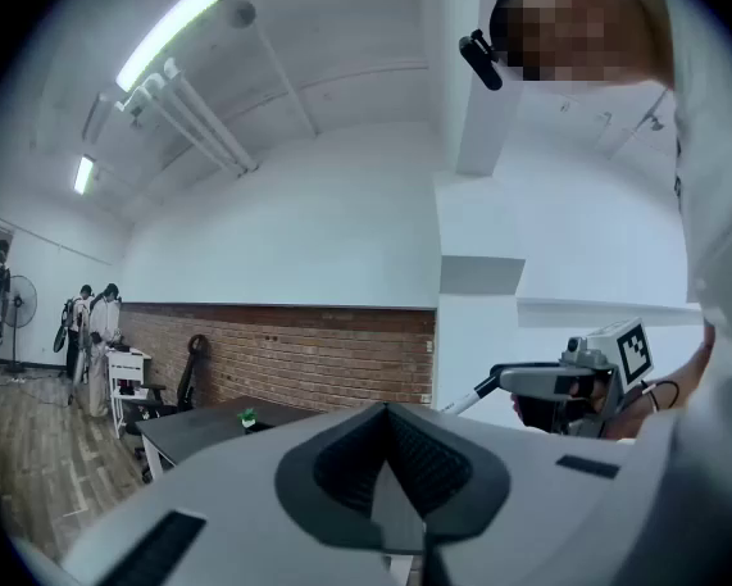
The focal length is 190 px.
Depth to the point at (286,255), please. Reply in plain English.
Answer:
Close to 4.1ft.
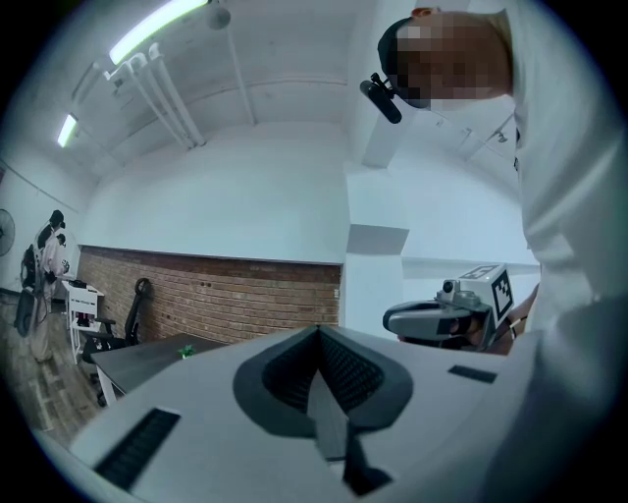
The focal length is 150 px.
Depth to the point at (329,245), please. Reply in plain English.
Answer:
Close to 3.4ft.
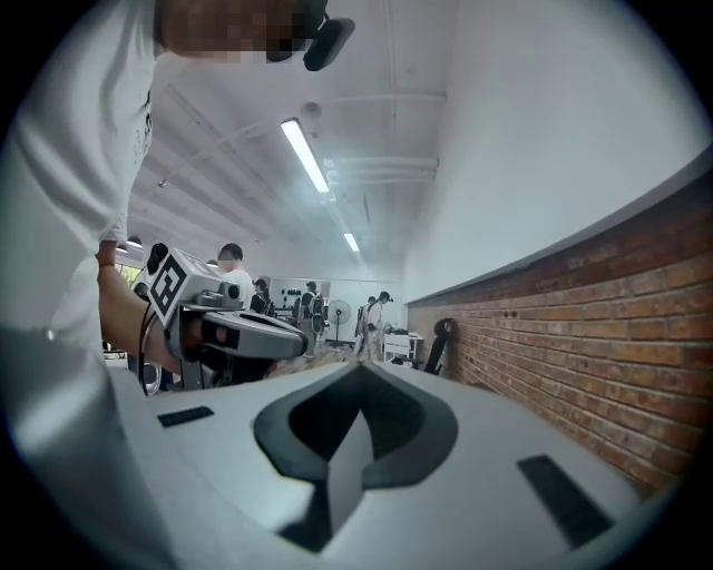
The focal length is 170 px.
Depth to the point at (252,196), please. Reply in plain English.
Answer:
Close to 10.2ft.
